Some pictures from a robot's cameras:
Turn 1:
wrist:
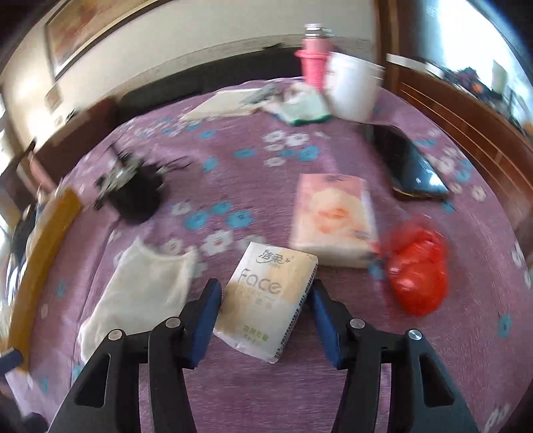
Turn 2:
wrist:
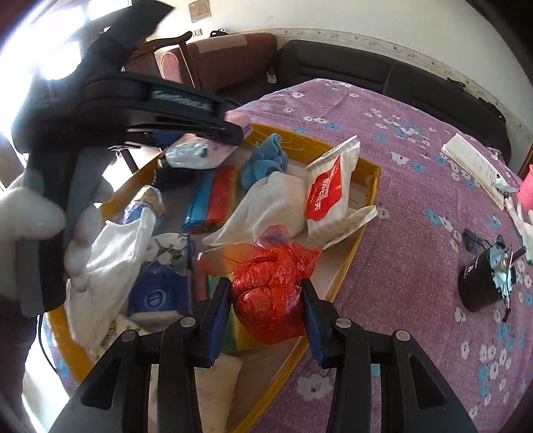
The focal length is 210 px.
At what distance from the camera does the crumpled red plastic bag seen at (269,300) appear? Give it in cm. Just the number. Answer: 9.5
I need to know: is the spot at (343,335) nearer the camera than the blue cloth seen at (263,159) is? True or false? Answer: True
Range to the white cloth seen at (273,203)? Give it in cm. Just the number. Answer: 16.3
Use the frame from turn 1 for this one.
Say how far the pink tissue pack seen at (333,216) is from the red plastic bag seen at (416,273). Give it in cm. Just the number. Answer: 6.3
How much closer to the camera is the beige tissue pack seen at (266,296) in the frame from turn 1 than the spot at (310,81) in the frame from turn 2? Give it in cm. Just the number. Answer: 36.7
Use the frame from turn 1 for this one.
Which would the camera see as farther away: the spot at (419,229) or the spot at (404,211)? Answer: spot at (404,211)
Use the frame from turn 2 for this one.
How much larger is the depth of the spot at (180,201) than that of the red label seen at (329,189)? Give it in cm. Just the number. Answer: 4.7
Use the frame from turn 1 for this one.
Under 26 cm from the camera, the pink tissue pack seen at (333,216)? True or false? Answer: True
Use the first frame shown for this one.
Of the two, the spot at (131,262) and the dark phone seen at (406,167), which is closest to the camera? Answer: spot at (131,262)
